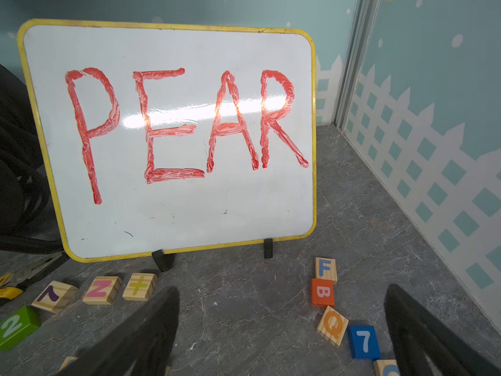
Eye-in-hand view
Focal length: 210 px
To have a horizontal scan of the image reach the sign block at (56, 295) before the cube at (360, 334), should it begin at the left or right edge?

left

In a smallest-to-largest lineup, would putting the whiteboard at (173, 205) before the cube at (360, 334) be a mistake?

yes

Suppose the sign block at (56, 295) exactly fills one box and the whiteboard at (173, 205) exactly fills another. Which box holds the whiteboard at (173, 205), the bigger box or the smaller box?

the bigger box

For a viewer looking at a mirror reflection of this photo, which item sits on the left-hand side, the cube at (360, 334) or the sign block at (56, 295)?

the cube

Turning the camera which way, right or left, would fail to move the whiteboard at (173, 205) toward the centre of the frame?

right

